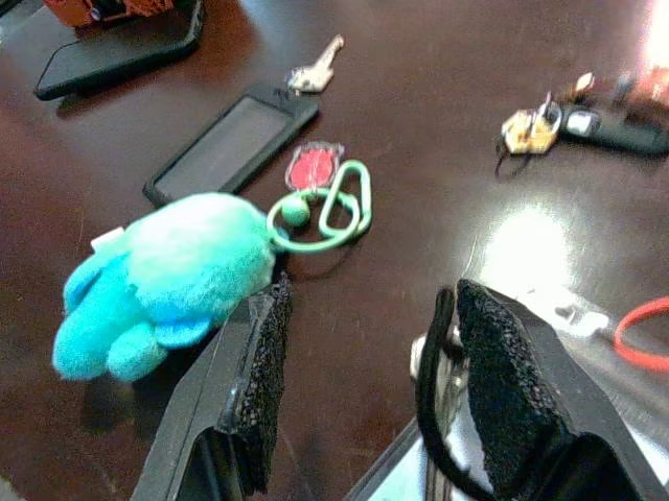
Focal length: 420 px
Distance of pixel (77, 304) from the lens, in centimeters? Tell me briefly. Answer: The range from the camera to pixel (77, 304) is 18.0 centimeters.
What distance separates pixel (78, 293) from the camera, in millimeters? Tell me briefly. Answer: Relative to the camera, pixel (78, 293) sits at a depth of 179 millimeters.
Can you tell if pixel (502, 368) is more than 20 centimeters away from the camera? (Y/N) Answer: N.
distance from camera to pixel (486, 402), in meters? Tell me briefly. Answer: Pixel (486, 402) sits 0.091 meters from the camera.
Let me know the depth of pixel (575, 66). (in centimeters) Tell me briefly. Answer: The camera sees pixel (575, 66) at a depth of 23.5 centimeters.
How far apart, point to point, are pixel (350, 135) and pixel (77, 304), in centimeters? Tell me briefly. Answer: The actual distance between pixel (350, 135) and pixel (77, 304) is close to 17.6 centimeters.
